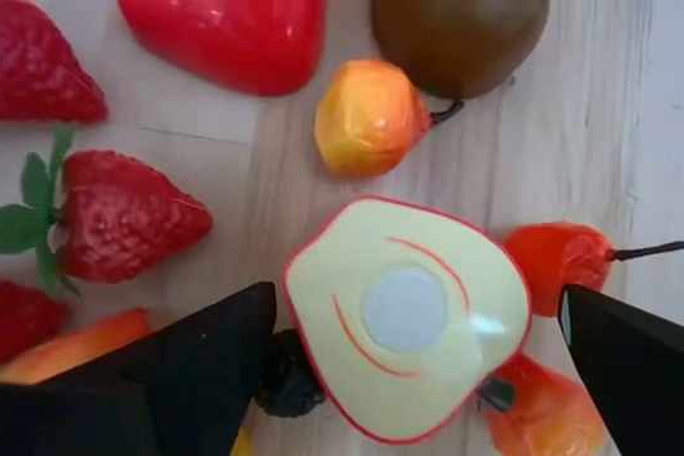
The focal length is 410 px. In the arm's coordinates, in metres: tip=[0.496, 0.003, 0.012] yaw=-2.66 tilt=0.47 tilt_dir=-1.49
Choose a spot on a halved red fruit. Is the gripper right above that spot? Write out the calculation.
Halved red fruit: pixel (405, 316)
Going straight down, the gripper lands at: (420, 298)
Offset right in the picture ≈ -0.007 m
Offset up in the picture ≈ -0.002 m
Picture right, in the arm's axes = (cos(yaw), sin(yaw)) = (cos(-2.66), sin(-2.66)) = (-0.886, -0.463)
Picture up, in the arm's axes = (-sin(yaw), cos(yaw)) = (0.463, -0.886)
Move = offset right × picture right + offset up × picture up = -0.007 × (-0.886, -0.463) + (-0.002) × (0.463, -0.886) = (0.005, 0.005) m
Target = tip + move = (0.496, 0.003) + (0.005, 0.005) = (0.501, 0.008) m
Distance to move = √(0.005² + 0.005²) = 0.007 m
Lined up (within 0.02 m)? 0.007 < 0.02, so yes
